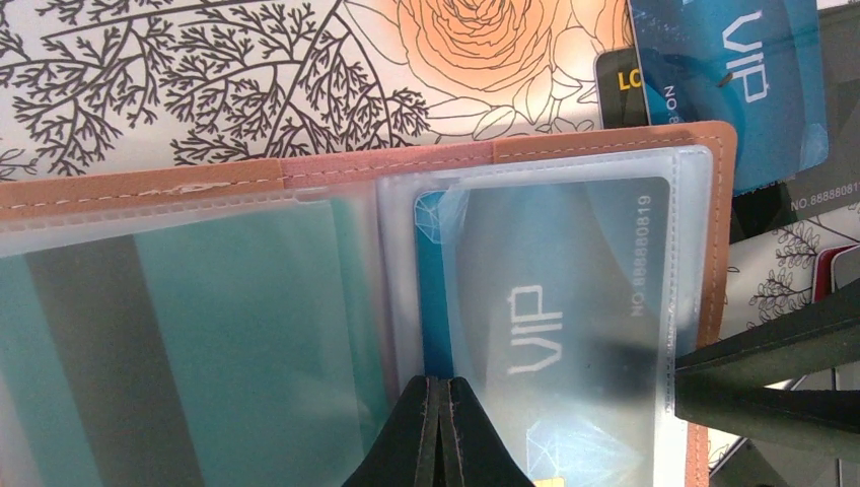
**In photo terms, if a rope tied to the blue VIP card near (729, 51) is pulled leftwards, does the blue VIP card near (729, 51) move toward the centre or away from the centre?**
toward the centre

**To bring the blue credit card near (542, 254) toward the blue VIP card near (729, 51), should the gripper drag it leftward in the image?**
no

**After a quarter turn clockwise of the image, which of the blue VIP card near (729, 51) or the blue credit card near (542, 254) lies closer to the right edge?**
the blue VIP card

